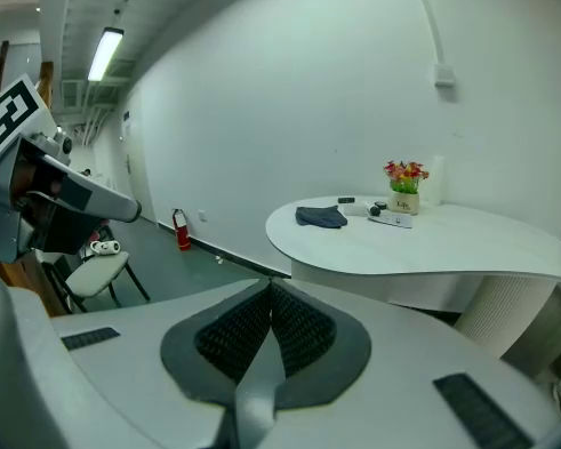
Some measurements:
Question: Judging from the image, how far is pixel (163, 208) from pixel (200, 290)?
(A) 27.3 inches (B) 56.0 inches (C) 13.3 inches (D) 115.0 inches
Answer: B

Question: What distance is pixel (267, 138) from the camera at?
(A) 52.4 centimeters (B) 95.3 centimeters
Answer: B

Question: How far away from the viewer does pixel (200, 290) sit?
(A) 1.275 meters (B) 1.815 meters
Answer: A

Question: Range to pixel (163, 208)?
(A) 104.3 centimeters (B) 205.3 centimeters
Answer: B

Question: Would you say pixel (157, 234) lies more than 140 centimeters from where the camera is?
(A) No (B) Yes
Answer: B

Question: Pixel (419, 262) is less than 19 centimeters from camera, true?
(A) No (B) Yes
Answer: A

